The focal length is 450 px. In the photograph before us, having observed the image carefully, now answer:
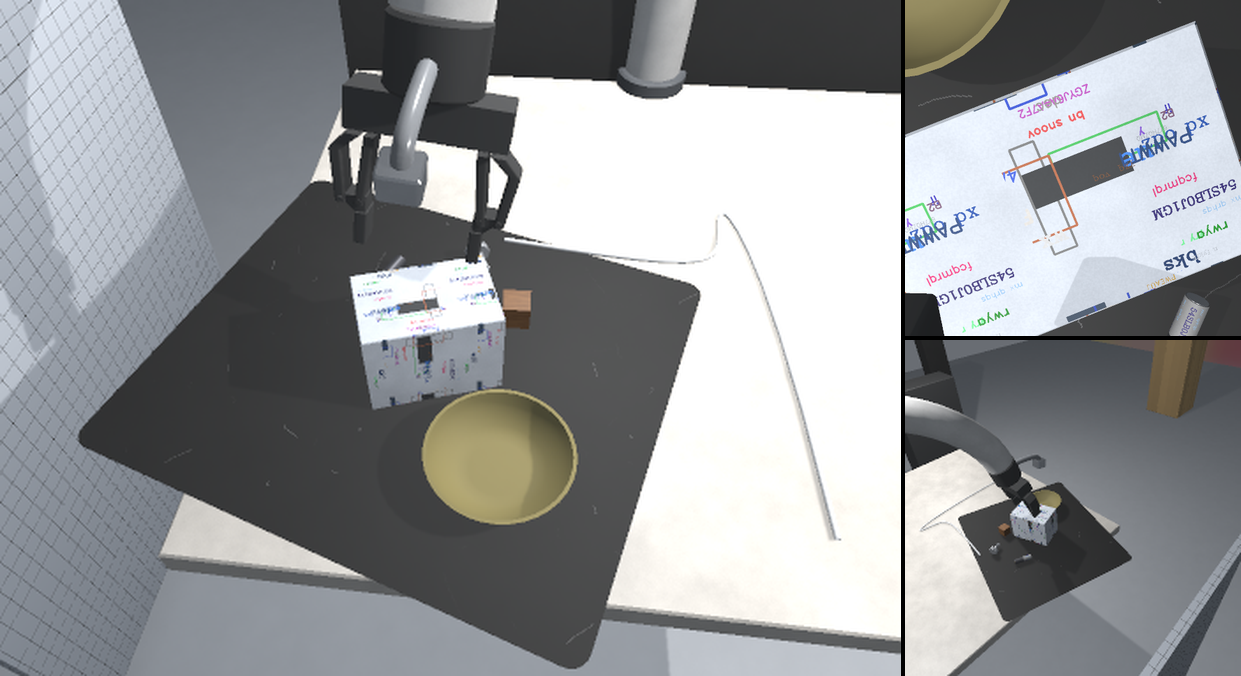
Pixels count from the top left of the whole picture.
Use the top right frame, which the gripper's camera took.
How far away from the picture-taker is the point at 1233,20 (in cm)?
21.7

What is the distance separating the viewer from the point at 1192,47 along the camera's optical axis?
132mm

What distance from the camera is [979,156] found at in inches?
5.42

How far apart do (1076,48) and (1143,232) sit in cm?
11.1

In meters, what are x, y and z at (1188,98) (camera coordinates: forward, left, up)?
(0.135, -0.035, 0.021)

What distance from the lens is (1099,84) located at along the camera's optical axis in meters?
0.134

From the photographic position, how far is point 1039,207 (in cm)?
14.1

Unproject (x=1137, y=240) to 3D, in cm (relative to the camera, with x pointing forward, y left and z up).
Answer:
(14.4, -2.1, -2.3)

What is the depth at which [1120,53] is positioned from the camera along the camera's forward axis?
132 millimetres

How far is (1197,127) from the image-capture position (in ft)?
0.449

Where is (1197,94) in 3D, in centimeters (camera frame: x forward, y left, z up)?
(13.5, -3.8, 2.2)

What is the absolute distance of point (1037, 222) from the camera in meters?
0.142

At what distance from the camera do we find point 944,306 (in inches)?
5.78

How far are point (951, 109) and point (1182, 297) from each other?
0.158 m
